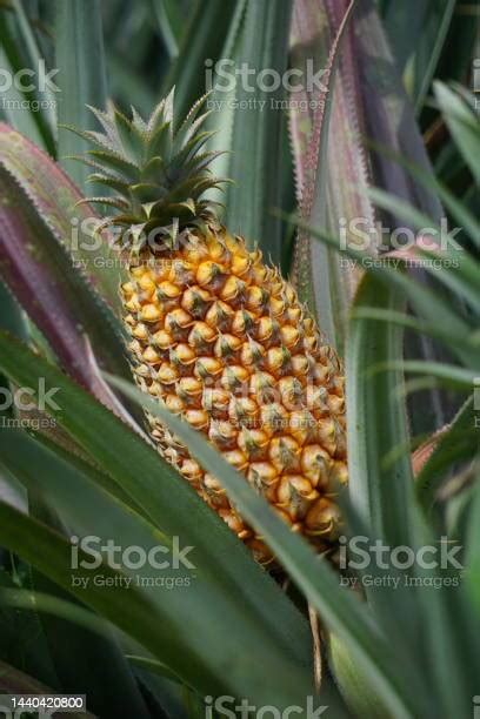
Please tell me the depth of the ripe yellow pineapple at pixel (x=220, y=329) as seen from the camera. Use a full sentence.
The ripe yellow pineapple at pixel (x=220, y=329) is at a depth of 0.890 m.
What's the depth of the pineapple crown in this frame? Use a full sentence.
The range from the camera to the pineapple crown is 0.891 m.
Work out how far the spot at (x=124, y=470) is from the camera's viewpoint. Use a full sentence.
The distance from the camera to the spot at (x=124, y=470) is 0.765 m.
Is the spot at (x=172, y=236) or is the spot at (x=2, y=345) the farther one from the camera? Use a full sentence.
Measured from the camera, the farther of the spot at (x=172, y=236) and the spot at (x=2, y=345) is the spot at (x=172, y=236).
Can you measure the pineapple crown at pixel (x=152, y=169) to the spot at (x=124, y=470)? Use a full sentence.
Taking depth into account, the pineapple crown at pixel (x=152, y=169) and the spot at (x=124, y=470) are 0.206 m apart.
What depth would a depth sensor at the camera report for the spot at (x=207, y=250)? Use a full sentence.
The camera sees the spot at (x=207, y=250) at a depth of 0.899 m.
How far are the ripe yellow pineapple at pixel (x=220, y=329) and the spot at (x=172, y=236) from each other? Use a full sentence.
The distance separating the ripe yellow pineapple at pixel (x=220, y=329) and the spot at (x=172, y=236) is roughly 0.060 m.
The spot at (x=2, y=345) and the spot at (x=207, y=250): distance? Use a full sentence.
In the real scene, the spot at (x=2, y=345) and the spot at (x=207, y=250) are separated by 0.183 m, point to point.
